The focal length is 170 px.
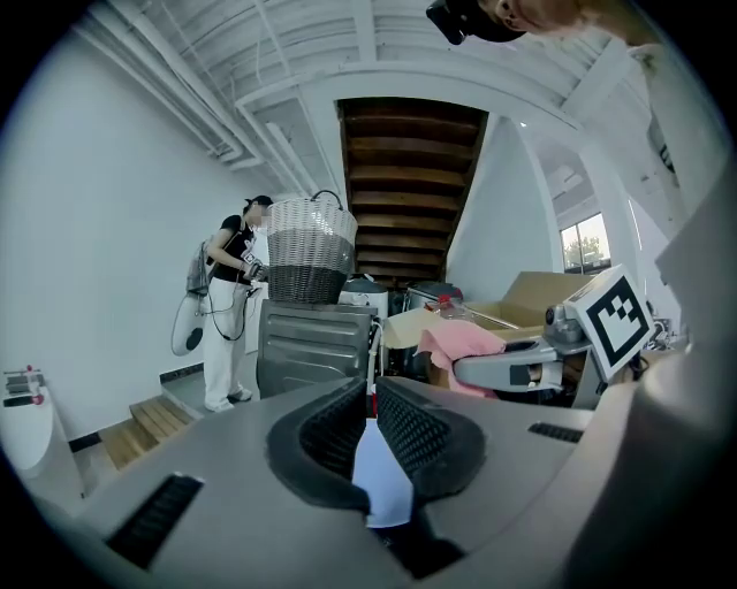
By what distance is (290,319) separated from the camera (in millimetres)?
692

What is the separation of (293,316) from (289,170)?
1.856 m

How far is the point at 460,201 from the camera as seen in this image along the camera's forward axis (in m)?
1.605

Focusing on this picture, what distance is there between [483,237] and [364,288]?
127.2 cm

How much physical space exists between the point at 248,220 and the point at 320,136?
1.055 m

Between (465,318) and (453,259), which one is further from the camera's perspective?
(453,259)

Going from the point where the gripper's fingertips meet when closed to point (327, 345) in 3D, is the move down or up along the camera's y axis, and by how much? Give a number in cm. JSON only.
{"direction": "down", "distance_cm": 15.6}

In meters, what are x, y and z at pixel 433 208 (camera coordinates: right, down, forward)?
(0.680, -0.929, 1.713)

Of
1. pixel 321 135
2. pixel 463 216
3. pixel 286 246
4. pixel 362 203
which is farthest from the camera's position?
pixel 463 216

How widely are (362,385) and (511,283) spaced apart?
143.5 centimetres

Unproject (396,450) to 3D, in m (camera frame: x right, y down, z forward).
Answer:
(0.015, 0.090, 0.079)

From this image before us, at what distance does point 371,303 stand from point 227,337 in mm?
1091

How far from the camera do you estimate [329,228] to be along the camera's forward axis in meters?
0.644

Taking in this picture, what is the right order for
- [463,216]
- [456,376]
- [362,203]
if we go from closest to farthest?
[456,376] < [362,203] < [463,216]

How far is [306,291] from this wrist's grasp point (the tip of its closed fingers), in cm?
58.2

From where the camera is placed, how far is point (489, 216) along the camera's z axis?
1352 mm

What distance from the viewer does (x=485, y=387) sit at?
0.450ft

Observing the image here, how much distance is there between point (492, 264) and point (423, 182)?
3.333 feet

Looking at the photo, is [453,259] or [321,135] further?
[453,259]

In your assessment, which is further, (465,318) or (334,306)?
(465,318)

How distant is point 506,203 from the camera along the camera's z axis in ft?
3.595

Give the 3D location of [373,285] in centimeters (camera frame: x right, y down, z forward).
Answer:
(2.6, -7.5, 156.6)

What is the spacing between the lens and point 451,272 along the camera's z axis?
91.50 inches

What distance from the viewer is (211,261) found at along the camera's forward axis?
2.852 ft

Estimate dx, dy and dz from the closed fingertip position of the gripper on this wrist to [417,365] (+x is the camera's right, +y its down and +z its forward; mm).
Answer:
(421, 603, 1394)

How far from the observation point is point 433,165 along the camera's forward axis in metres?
1.400

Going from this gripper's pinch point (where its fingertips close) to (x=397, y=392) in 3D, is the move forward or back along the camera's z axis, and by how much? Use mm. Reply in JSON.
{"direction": "back", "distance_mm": 24}
